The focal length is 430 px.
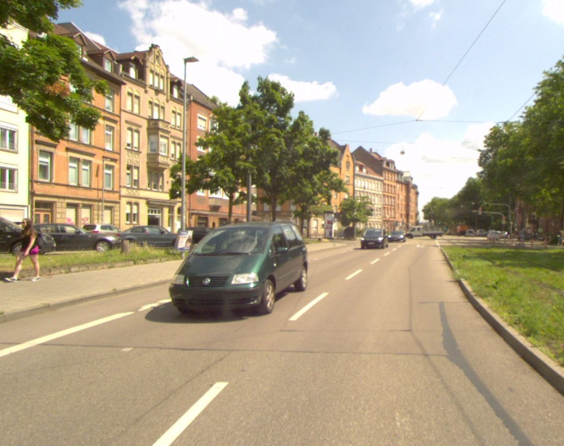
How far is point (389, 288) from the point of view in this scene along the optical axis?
1138 cm

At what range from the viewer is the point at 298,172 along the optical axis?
32.2 metres

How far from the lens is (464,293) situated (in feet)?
31.5

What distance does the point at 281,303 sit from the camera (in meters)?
9.80

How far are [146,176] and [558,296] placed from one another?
137 ft

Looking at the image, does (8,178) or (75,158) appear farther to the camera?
(75,158)

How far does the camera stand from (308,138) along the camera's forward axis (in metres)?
33.2

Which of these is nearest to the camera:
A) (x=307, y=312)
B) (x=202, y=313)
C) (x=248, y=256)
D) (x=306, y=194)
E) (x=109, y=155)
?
(x=202, y=313)

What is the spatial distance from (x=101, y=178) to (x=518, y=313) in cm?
3912

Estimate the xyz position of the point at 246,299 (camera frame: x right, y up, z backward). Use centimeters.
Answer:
(-54, -130, -734)

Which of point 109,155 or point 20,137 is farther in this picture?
point 109,155

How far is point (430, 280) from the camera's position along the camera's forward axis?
498 inches

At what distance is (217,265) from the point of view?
799 centimetres

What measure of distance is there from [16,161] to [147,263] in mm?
20804

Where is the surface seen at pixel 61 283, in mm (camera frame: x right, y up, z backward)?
(-5752, -1647, -12387)

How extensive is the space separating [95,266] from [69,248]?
6119mm

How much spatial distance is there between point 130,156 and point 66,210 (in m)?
9.12

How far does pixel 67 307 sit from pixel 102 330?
2251 millimetres

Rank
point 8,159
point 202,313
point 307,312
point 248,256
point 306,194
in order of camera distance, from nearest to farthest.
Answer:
1. point 202,313
2. point 307,312
3. point 248,256
4. point 8,159
5. point 306,194

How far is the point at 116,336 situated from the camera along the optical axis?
24.0 ft

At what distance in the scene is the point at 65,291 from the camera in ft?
37.4

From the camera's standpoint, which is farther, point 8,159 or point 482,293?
point 8,159

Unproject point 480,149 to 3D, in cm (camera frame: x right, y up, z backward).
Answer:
(3277, 1200, -6679)
